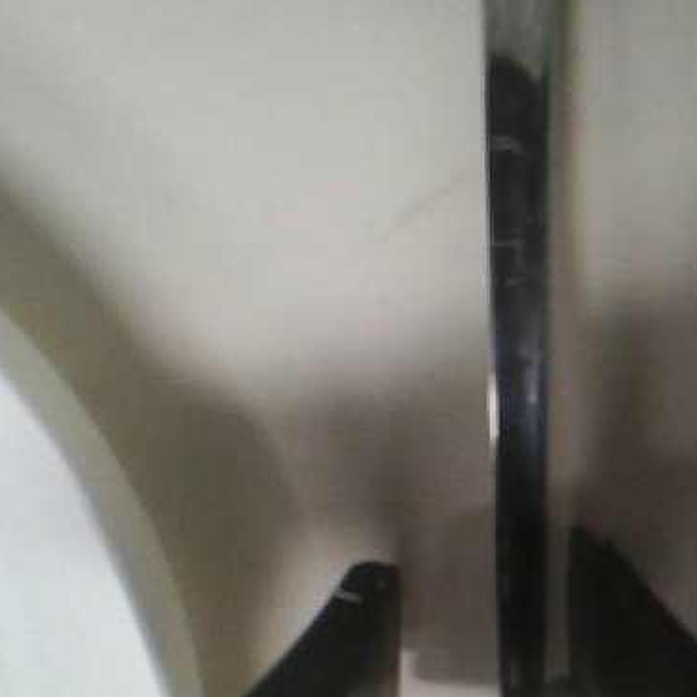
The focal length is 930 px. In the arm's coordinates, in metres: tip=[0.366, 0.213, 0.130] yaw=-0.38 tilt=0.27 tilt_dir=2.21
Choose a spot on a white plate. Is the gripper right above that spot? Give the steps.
White plate: at (21, 684)
Going straight down, the gripper lands at: (514, 595)
Offset right in the picture: about -0.074 m
Offset up in the picture: about -0.018 m
Picture right, in the arm's axes = (cos(yaw), sin(yaw)) = (cos(-0.38), sin(-0.38)) = (0.929, -0.371)
Picture up, in the arm's axes = (-sin(yaw), cos(yaw)) = (0.371, 0.929)
Move = offset right * picture right + offset up * picture up = -0.074 * (0.929, -0.371) + (-0.018) * (0.371, 0.929) = (-0.075, 0.011) m
Goal = tip + move = (0.366, 0.213) + (-0.075, 0.011) = (0.291, 0.224) m
Length of the move = sqrt((-0.075)^2 + 0.011^2) = 0.076 m
Lined up (within 0.02 m)? 0.076 >= 0.02, so no
